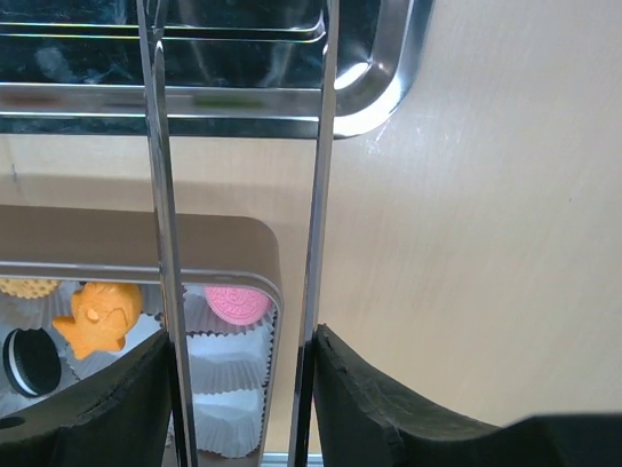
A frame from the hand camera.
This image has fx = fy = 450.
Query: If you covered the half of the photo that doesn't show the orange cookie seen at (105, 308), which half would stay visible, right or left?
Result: Left.
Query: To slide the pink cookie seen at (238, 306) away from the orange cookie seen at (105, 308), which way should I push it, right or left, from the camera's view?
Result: Right.
